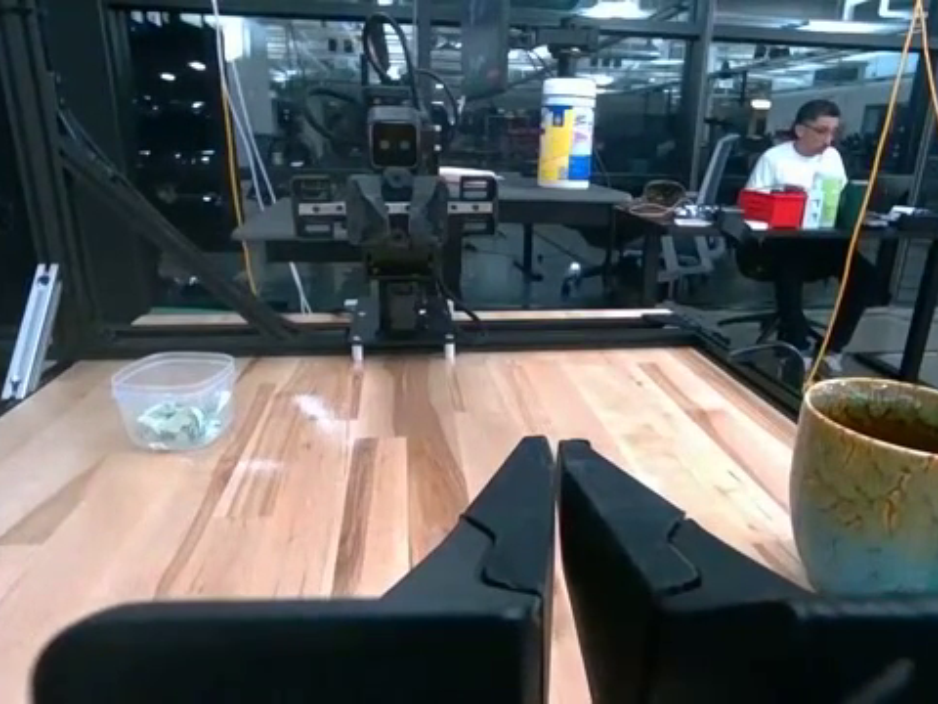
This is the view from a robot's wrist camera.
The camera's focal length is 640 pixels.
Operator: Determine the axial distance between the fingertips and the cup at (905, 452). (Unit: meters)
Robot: 0.167
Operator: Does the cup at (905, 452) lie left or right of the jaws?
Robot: right
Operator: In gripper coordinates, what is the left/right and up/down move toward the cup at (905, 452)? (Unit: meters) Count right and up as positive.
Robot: [0.181, -0.091]
